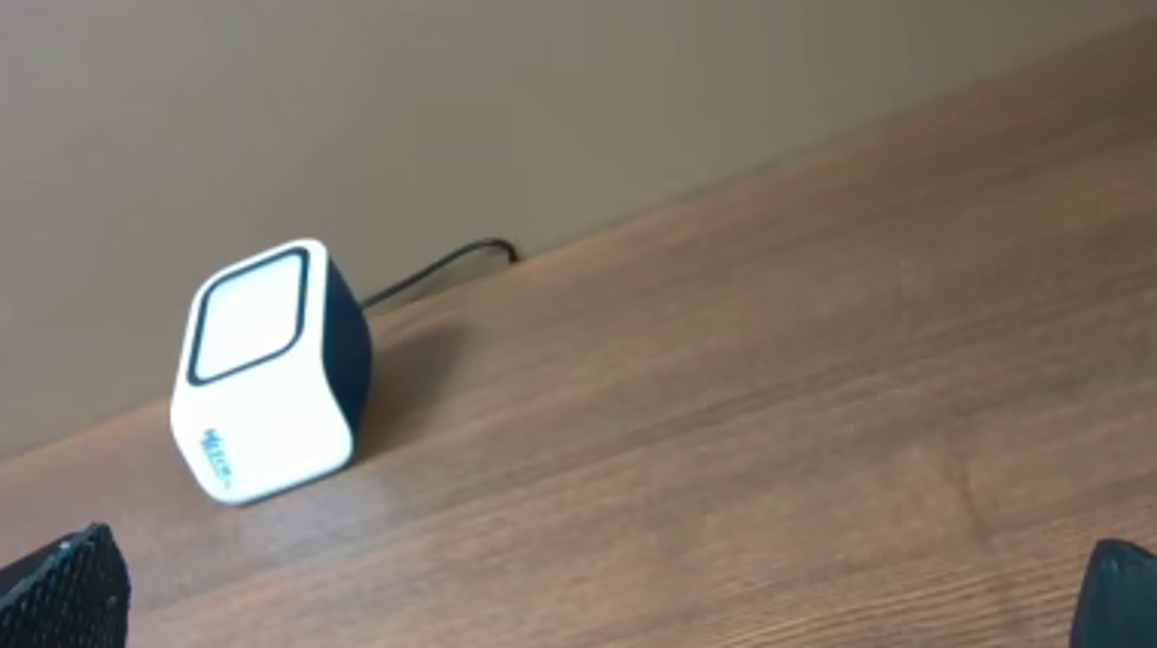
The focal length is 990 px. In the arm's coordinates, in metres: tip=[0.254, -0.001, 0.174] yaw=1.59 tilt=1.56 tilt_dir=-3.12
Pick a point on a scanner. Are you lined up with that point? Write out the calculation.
Scanner: pixel (269, 418)
Where the gripper would land if it went straight down: below the image
Gap right in the image: about -0.241 m
Gap up in the image: about 0.334 m
Image right, in the arm's axes = (cos(yaw), sin(yaw)) = (cos(1.59), sin(1.59)) = (-0.019, 1.000)
Image up, in the arm's axes = (-sin(yaw), cos(yaw)) = (-1.000, -0.019)
Move = gap right * image right + gap up * image up = -0.241 * (-0.019, 1.000) + 0.334 * (-1.000, -0.019) = (-0.329, -0.247) m
Goal = tip + move = (0.254, -0.001) + (-0.329, -0.247) = (-0.075, -0.248) m
Distance to move = sqrt((-0.329)^2 + (-0.247)^2) = 0.411 m
Lined up (within 0.02 m)? 0.411 >= 0.02, so no
